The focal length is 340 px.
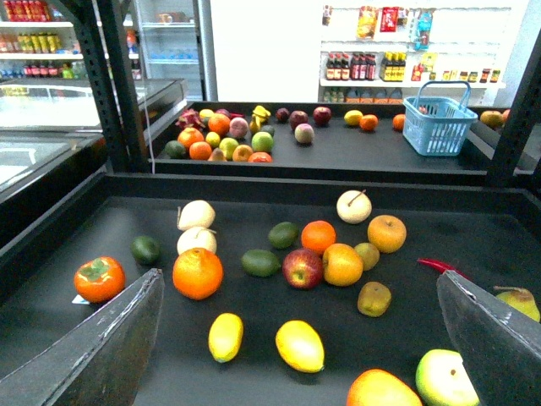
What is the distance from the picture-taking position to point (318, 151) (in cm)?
144.7

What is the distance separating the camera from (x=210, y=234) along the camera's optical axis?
0.762m

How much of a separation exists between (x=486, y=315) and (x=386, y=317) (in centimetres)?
60.4

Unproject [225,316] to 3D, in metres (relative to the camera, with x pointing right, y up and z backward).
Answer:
(-0.079, -0.191, -0.585)

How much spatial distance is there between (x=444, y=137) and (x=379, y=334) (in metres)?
1.053

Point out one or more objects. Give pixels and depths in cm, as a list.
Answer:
- slimmer yellow fruit (226, 336): 55.0 cm
- lemon (300, 345): 53.3 cm

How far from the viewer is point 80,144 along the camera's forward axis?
1043mm

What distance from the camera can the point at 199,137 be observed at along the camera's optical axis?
138.7 centimetres

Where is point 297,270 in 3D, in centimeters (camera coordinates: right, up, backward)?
(5.4, -12.5, -66.9)

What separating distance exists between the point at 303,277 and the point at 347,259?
0.095m

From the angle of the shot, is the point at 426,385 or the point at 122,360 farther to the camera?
the point at 426,385

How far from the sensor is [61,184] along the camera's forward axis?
92.7cm

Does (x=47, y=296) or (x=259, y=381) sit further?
(x=47, y=296)

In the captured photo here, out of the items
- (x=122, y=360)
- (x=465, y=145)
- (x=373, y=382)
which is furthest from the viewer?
(x=465, y=145)

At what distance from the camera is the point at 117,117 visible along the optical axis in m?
0.959

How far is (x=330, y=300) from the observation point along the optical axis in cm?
66.7

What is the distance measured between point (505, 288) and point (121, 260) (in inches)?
32.91

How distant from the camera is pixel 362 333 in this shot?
0.601m
